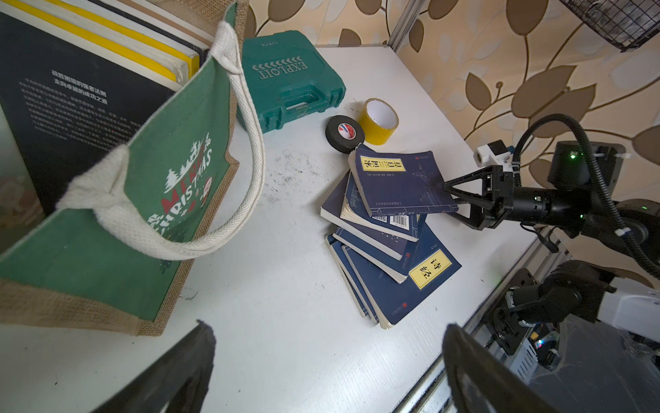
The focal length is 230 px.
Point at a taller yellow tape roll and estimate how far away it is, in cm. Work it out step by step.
Pixel: (379, 118)
Opposite edges: (365, 137), (388, 104)
Apparent size = sqrt((388 - 365)**2 + (137 - 104)**2) = 40 px
True size ~ 9.6 cm
Depth = focal length * true size / apparent size = 230 * 9.6 / 40 = 55.2 cm
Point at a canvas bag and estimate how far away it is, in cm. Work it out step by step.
Pixel: (97, 270)
Opposite edges: (101, 160), (201, 255)
Apparent size = sqrt((201 - 101)**2 + (255 - 160)**2) = 138 px
True size ~ 8.5 cm
Depth = focal length * true size / apparent size = 230 * 8.5 / 138 = 14.2 cm
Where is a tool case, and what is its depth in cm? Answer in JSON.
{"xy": [296, 86], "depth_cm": 45.7}
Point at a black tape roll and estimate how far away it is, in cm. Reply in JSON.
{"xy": [344, 134], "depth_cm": 49.4}
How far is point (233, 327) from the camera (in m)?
0.29
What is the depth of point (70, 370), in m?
0.23
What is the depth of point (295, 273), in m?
0.35
